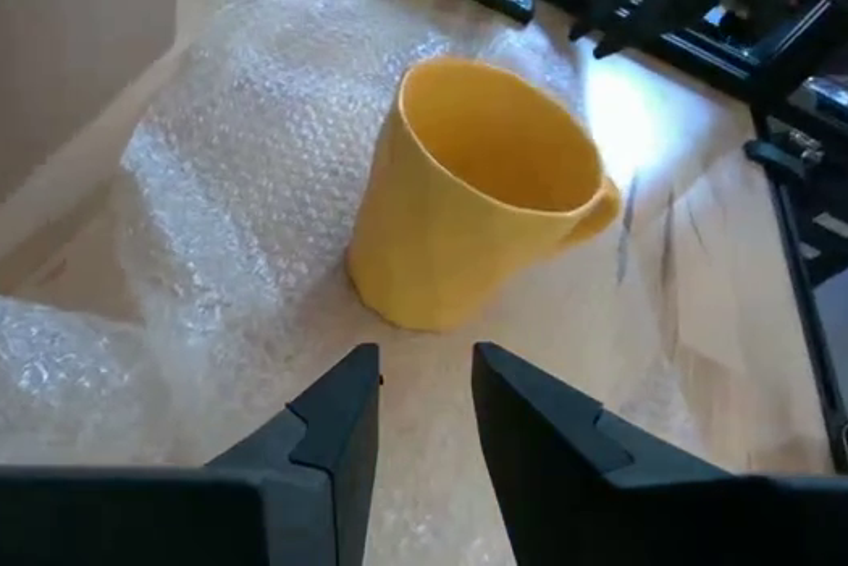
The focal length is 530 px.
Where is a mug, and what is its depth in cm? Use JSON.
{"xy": [451, 196], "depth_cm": 18.3}
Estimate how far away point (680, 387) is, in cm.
28.8
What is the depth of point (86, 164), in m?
0.255
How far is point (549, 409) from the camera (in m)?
0.073
